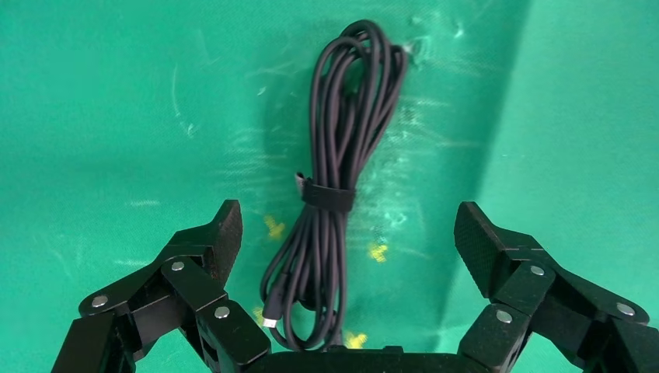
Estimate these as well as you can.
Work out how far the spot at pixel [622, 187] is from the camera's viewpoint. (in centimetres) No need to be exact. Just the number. 18
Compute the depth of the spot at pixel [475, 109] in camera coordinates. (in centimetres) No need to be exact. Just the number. 18
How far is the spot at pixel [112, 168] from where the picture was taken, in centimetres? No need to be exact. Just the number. 21
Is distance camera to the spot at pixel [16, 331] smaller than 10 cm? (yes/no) no
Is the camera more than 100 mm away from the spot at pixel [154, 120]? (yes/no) yes
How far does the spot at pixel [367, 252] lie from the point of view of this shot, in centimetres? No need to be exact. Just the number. 20
